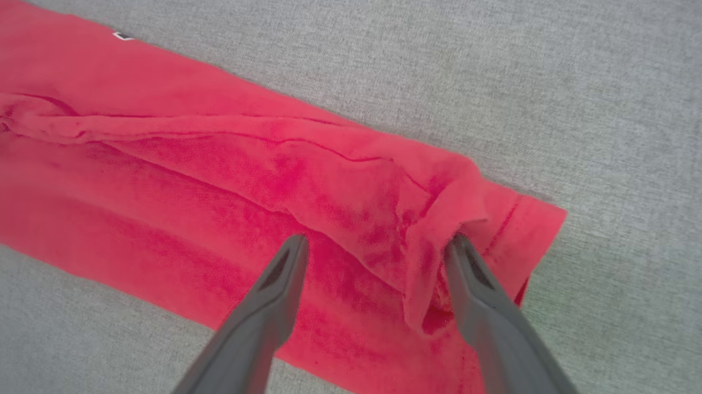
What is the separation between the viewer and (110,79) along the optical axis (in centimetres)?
17.5

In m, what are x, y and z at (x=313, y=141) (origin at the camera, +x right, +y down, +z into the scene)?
(-0.015, -0.024, 0.140)

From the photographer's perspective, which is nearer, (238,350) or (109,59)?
(238,350)

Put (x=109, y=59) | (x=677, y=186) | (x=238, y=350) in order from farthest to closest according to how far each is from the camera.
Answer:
(x=109, y=59)
(x=677, y=186)
(x=238, y=350)

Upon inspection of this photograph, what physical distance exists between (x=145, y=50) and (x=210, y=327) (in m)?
0.147

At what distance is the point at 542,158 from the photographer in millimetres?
146

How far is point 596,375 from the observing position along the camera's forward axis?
13.3 centimetres

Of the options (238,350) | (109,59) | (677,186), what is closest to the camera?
(238,350)

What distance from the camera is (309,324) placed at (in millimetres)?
150

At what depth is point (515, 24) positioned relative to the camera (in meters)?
0.157

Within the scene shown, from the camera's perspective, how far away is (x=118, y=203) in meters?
0.171

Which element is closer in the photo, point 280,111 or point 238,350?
point 238,350

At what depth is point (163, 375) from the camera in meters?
0.181

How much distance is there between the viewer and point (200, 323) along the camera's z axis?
0.175 m

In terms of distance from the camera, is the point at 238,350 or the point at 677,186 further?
the point at 677,186

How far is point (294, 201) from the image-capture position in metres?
0.147

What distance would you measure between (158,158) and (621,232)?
214mm

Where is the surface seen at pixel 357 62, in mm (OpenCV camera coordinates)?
(3, -69, 168)

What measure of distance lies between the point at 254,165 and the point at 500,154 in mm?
111

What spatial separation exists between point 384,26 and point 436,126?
6.1 cm

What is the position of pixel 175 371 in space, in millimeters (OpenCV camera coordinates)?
(-90, 90, 179)

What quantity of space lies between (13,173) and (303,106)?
0.169 metres

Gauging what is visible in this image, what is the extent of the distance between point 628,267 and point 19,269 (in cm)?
32.8
